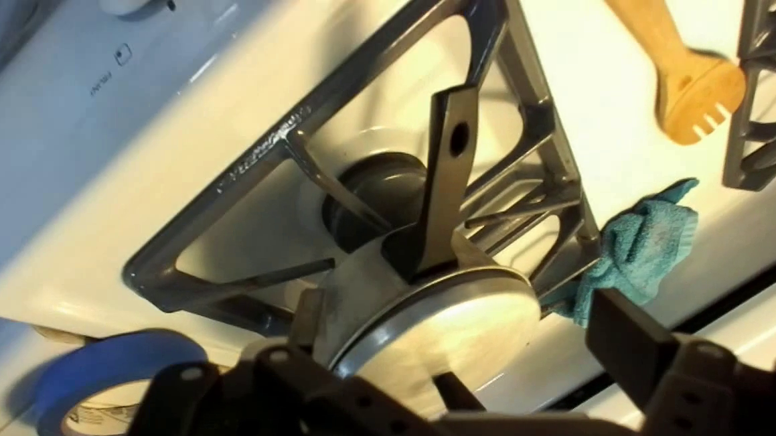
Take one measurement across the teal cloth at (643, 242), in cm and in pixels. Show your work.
Real size ≈ 18.7 cm
Endpoints: (578, 324), (695, 179)
Size in the image = sqrt((695 - 578)^2 + (324 - 179)^2) = 186 px
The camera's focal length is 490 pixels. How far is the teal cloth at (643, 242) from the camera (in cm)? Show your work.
Depth = focal length * real size / size in the image = 490 * 18.7 / 186 = 49.3 cm
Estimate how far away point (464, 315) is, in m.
0.250
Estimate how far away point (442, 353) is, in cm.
26.6
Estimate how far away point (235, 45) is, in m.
0.205
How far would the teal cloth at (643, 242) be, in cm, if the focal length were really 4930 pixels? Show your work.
Depth = focal length * real size / size in the image = 4930 * 18.7 / 186 = 495.7 cm
